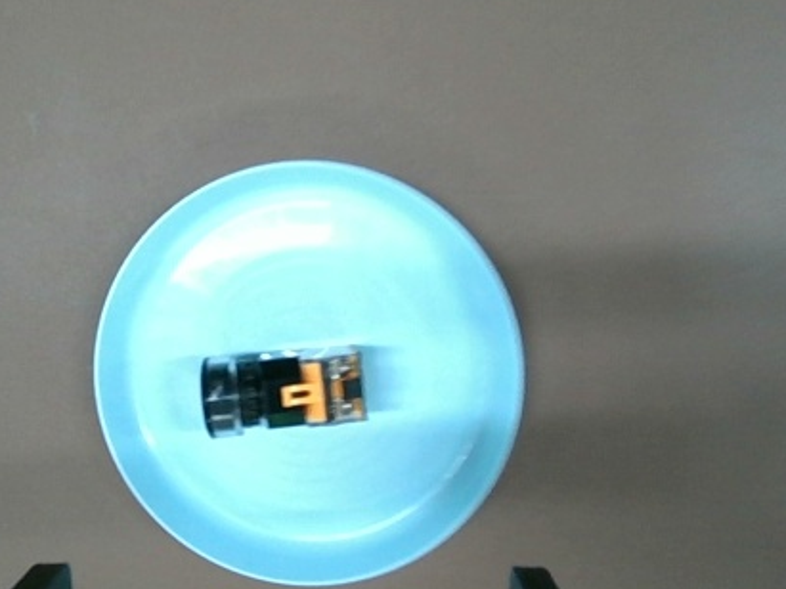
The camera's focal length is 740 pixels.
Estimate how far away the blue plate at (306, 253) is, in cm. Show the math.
Physical size ≈ 18.7 cm
Opposite edges: (94, 372), (523, 372)
Apparent size = 523 − 94 = 429 px
Distance from the camera = focal length × physical size ÷ apparent size = 740 × 18.7 ÷ 429 = 32.3 cm
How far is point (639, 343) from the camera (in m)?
0.325
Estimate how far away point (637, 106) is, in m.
0.315
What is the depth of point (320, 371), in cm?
30.3
